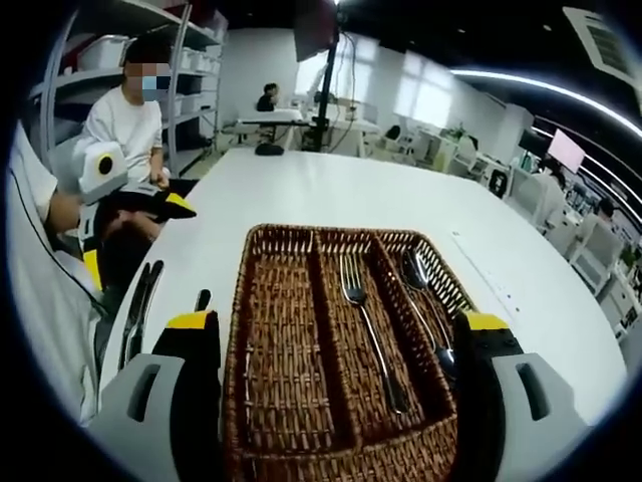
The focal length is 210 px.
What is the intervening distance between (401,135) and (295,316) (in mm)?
4181

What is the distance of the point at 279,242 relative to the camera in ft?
0.93

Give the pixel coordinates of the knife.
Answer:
(140, 311)

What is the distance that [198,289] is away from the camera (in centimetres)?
21.8

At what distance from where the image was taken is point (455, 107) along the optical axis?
341.9cm

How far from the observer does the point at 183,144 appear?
2318mm

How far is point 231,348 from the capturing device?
0.13m

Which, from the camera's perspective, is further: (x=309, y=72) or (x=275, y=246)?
(x=309, y=72)

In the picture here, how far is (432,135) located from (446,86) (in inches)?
49.85

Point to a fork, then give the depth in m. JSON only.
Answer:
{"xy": [366, 321], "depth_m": 0.222}

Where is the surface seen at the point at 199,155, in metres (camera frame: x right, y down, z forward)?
(-1.833, -0.964, 2.395)

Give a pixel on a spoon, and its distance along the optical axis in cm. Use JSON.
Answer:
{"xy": [417, 277], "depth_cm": 27.1}

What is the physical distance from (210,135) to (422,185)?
11.214 ft

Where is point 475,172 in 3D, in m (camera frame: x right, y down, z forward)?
(2.338, -0.858, 2.791)

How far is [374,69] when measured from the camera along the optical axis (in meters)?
3.08

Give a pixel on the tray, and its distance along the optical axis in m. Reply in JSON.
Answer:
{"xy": [286, 362], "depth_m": 0.170}

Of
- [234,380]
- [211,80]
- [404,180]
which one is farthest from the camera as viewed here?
[211,80]

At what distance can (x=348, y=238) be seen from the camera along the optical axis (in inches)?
11.64

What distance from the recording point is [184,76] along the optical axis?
155.9cm

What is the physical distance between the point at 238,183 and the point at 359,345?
0.44 metres

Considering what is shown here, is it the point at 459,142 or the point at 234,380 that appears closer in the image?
the point at 234,380
